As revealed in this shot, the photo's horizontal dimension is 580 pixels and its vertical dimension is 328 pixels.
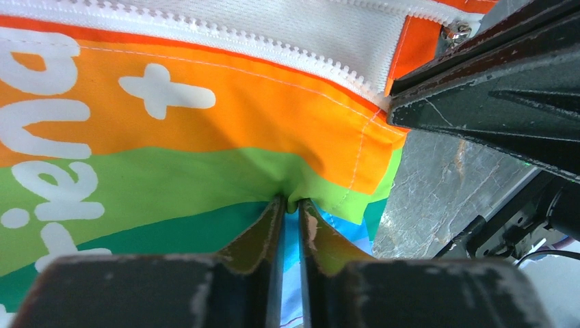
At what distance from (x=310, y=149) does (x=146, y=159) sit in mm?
66

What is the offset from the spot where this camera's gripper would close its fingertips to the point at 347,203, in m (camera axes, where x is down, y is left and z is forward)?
(0.001, -0.029, 0.001)

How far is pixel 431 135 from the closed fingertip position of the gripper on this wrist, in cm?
9.9

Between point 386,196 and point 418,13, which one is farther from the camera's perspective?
point 386,196

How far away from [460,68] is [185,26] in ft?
0.30

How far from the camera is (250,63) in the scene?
0.11 metres

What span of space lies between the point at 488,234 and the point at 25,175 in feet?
0.98

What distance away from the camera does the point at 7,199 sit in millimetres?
97

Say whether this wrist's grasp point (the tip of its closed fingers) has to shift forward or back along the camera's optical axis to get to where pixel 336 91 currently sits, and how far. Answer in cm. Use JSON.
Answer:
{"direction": "back", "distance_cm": 2.3}

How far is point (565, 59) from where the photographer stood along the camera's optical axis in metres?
0.07

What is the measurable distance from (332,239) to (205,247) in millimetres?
66

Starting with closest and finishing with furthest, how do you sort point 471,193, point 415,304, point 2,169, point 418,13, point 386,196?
point 415,304
point 2,169
point 418,13
point 386,196
point 471,193

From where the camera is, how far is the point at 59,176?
100 mm

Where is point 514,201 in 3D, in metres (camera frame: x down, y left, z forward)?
(0.031, -0.187, 0.248)

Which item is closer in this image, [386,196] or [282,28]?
[282,28]

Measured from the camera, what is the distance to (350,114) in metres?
0.13

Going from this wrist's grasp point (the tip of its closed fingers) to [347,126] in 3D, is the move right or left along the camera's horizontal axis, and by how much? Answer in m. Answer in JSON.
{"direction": "right", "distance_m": 0.026}

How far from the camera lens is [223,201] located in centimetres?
13.0

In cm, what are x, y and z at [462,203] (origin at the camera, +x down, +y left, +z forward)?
(3.0, -12.8, 22.3)

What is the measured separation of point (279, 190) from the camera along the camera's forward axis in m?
0.14

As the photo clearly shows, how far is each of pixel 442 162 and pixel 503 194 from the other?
91mm

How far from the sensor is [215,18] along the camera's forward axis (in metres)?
0.10

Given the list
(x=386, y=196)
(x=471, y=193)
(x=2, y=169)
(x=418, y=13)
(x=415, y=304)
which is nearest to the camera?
(x=415, y=304)

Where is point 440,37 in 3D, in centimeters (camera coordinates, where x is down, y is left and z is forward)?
(-6.6, -7.5, 15.0)

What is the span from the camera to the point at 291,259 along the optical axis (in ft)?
0.49

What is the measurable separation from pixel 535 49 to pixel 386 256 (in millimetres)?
164

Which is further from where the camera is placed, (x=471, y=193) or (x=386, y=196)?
(x=471, y=193)
